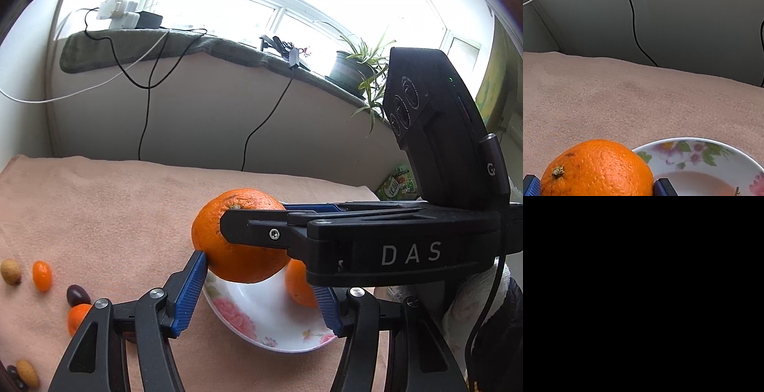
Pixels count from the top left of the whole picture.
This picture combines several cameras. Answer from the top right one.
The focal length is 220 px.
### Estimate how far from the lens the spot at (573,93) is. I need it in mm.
Close to 279 millimetres.

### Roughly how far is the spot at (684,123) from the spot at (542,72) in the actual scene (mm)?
I'd say 231 millimetres.

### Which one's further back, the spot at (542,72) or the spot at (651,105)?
The spot at (542,72) is the farther one.

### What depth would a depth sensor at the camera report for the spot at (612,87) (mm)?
It's about 273 millimetres away.

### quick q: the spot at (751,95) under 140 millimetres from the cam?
No

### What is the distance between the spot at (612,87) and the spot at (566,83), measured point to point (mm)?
Close to 71 millimetres.

